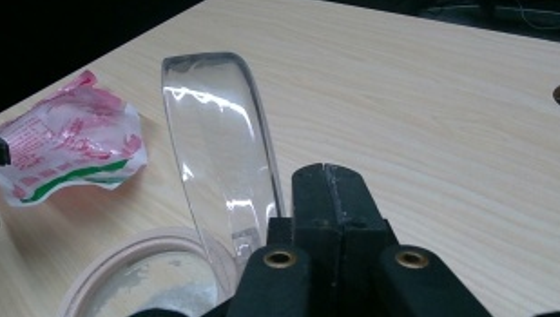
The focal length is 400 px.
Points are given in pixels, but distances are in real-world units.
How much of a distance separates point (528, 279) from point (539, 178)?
0.087 meters

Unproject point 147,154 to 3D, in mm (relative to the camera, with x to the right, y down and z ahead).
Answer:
(-127, -3, 383)

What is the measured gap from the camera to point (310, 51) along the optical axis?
47.2cm

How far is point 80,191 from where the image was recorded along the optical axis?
36.1cm

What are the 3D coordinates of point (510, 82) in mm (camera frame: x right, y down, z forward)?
(215, -71, 363)

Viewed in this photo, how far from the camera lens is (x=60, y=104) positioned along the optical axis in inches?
15.50

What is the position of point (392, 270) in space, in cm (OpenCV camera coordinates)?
(2.0, 2.0, 6.8)

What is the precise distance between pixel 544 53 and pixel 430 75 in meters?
0.114

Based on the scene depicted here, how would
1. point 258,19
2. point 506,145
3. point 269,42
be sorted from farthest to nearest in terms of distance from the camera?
point 258,19 > point 269,42 > point 506,145

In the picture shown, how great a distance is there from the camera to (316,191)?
0.313ft

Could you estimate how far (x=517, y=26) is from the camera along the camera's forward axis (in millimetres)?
1567

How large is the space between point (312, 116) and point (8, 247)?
0.935 ft

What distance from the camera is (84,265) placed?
298 mm

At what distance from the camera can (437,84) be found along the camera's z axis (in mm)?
381

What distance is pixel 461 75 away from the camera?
0.385 m

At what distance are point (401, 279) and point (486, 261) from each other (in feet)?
0.691

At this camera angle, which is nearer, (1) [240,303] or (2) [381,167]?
(1) [240,303]

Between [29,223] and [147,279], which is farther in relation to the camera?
[29,223]

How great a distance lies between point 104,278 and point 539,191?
0.279m

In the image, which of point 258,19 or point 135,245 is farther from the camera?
point 258,19

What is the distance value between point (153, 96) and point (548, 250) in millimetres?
406

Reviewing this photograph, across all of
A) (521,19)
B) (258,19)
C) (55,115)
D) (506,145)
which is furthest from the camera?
(521,19)

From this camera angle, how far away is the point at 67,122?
0.375 m
